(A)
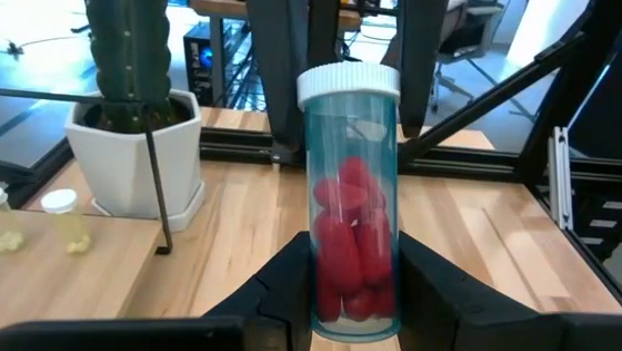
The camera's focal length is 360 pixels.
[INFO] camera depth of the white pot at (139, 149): 0.35 m
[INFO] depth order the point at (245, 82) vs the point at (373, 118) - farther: the point at (245, 82)
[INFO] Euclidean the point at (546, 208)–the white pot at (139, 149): 0.57 m
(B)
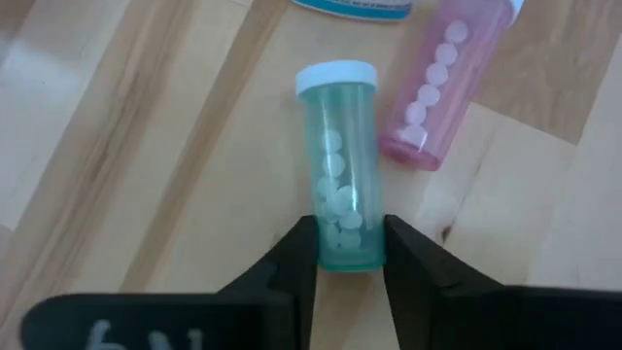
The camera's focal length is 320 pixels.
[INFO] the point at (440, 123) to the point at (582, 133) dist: 0.05 m
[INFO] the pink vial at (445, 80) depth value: 0.11 m
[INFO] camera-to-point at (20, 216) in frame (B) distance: 0.11 m
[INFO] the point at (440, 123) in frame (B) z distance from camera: 0.11 m
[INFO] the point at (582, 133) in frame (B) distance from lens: 0.11 m
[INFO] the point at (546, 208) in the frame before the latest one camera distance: 0.54 m
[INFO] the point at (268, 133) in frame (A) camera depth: 0.62 m
